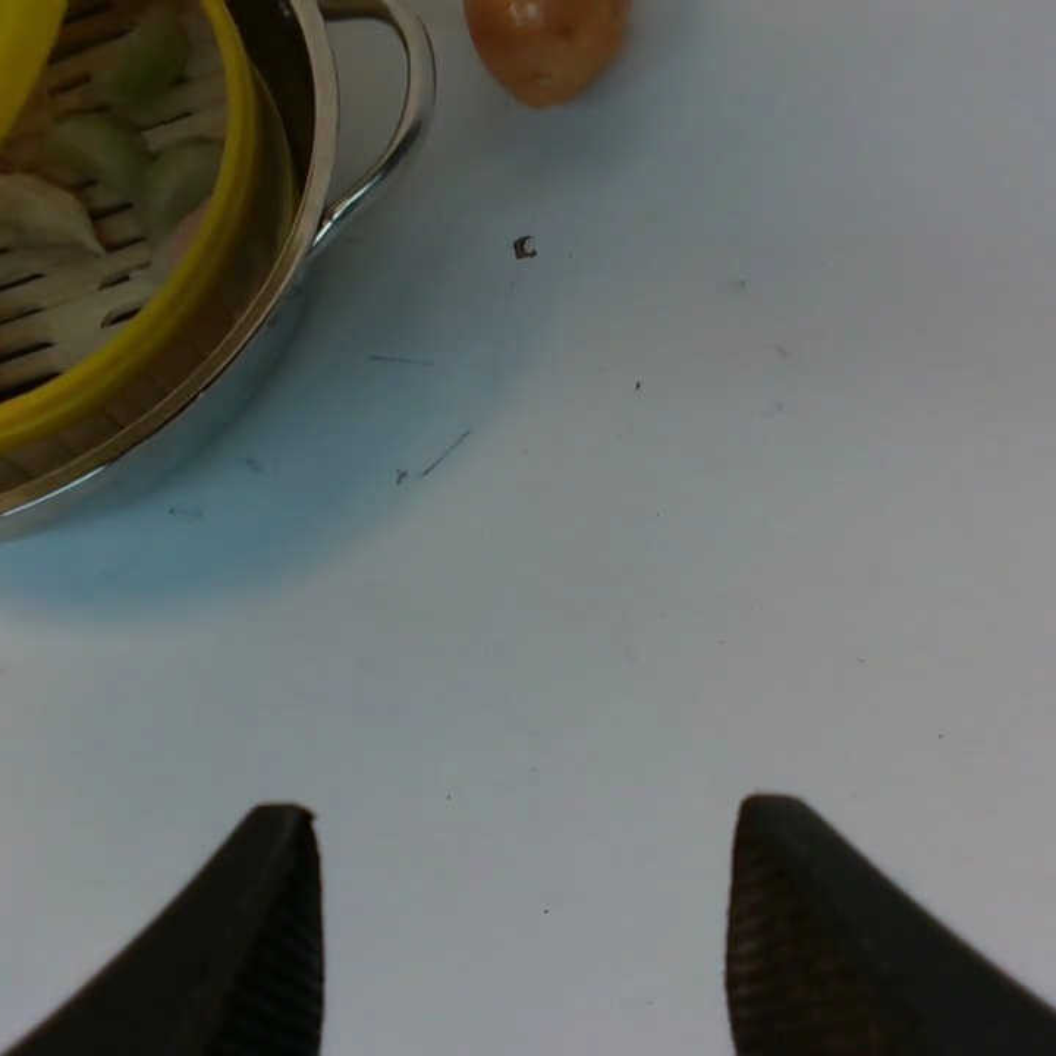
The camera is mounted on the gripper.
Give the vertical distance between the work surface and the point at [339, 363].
about 0.000 m
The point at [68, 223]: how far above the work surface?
about 0.058 m
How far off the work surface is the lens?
about 0.405 m
